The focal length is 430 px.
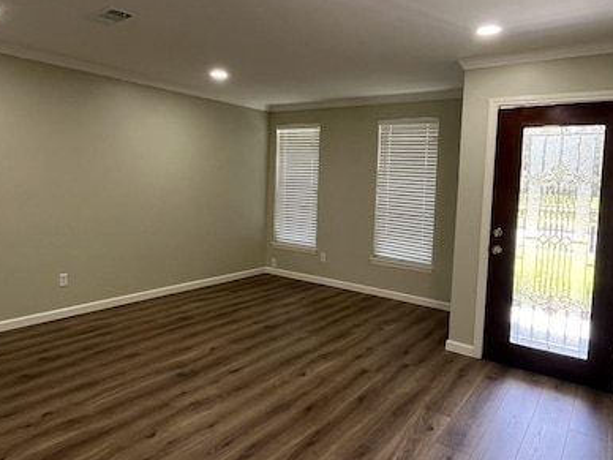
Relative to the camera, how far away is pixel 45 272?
14.1 ft

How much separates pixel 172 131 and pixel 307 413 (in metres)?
3.77

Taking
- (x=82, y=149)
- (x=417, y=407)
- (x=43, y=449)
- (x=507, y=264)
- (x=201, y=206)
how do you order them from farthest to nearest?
(x=201, y=206)
(x=82, y=149)
(x=507, y=264)
(x=417, y=407)
(x=43, y=449)

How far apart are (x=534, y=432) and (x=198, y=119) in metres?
4.79

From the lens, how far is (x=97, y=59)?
13.5 ft

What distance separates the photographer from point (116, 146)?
469 centimetres

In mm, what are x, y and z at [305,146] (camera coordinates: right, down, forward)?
(-3, -1225, 6149)

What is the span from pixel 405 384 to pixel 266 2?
109 inches

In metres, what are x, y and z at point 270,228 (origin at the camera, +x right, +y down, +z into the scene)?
(-0.54, -0.04, 6.66)

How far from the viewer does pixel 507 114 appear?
3.40 m

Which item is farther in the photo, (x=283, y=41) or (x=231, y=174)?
(x=231, y=174)

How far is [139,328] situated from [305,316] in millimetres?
1658

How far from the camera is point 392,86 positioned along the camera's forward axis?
15.5ft

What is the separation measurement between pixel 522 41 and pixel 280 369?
304cm

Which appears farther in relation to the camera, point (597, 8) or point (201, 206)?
point (201, 206)

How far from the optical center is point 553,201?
3.25 m

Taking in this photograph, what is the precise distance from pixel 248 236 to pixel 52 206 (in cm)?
272

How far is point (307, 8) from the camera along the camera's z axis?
2.58 m

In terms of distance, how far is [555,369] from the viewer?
336 cm

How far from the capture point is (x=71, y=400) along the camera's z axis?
2.90 m

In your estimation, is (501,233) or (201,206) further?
(201,206)

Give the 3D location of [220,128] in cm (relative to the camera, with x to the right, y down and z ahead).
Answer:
(-116, -139, 580)

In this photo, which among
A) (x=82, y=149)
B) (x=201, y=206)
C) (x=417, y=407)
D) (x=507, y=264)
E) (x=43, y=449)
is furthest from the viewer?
(x=201, y=206)
